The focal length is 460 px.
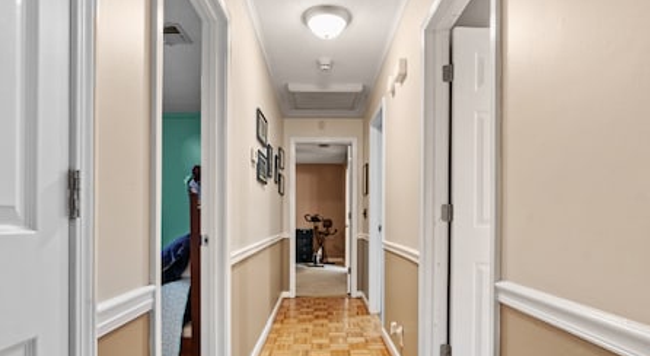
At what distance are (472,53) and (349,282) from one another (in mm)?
4079

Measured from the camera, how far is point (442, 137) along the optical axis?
229 centimetres

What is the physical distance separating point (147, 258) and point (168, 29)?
2415mm

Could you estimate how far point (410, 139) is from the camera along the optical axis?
274cm

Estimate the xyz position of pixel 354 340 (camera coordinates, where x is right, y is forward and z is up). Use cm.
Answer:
(24, 363, -130)

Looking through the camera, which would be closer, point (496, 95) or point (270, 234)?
point (496, 95)

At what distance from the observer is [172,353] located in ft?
8.33

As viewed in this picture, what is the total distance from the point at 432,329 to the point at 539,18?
1582mm

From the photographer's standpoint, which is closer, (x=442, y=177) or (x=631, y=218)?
(x=631, y=218)

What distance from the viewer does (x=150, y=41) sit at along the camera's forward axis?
1315mm

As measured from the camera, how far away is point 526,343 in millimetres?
1147

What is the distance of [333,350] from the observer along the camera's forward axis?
3355 millimetres

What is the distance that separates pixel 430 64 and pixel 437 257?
955 millimetres

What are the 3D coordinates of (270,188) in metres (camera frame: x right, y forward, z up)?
(-0.48, 4.03, -0.10)

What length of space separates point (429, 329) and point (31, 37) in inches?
80.5

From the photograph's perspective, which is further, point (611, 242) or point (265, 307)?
point (265, 307)

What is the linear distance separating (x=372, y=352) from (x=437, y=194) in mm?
1621

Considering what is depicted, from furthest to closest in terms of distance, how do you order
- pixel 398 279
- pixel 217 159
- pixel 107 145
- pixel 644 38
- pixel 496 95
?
1. pixel 398 279
2. pixel 217 159
3. pixel 496 95
4. pixel 107 145
5. pixel 644 38

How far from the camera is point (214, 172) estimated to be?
2167 mm

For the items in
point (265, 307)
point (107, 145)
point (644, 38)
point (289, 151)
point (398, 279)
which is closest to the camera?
point (644, 38)

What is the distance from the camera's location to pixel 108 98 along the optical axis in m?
1.03

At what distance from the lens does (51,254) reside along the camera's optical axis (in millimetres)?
779

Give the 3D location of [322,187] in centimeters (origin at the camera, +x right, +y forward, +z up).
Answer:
(-5, 1039, -22)
